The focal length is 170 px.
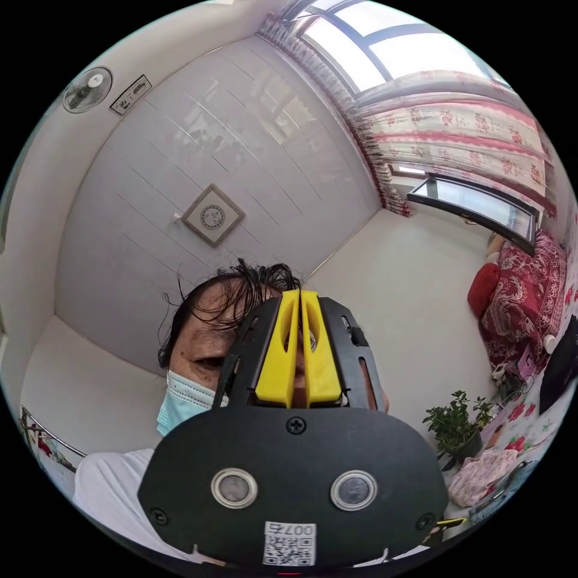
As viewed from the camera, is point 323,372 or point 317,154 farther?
point 317,154

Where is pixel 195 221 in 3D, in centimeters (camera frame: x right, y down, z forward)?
(-97.0, -76.6, 148.7)

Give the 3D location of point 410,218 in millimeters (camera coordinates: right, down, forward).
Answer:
(1573, -1011, 1743)

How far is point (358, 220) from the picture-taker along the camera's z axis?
221.4 cm

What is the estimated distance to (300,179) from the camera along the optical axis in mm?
1634

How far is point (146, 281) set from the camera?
5.048 ft

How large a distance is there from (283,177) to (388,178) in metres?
1.36

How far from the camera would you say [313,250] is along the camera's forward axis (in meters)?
2.23

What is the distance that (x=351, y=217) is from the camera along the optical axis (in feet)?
7.02

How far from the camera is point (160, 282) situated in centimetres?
162.0

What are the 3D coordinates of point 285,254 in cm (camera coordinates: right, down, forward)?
(-5.2, -53.2, 209.9)

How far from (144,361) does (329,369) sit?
3158mm

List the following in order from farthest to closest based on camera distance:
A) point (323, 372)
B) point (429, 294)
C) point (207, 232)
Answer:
point (207, 232) → point (429, 294) → point (323, 372)

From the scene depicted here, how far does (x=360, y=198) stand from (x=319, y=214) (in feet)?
2.31

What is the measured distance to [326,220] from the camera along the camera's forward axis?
2.04 m

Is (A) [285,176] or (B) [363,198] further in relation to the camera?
(B) [363,198]

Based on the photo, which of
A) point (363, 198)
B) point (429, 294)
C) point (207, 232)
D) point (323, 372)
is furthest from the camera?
point (363, 198)

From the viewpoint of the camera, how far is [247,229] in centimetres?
174.8

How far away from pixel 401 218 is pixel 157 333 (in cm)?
367.0

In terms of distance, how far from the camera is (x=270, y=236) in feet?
6.22

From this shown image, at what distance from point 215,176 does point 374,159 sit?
1.90 meters

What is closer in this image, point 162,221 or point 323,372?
point 323,372

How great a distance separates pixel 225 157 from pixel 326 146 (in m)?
1.15
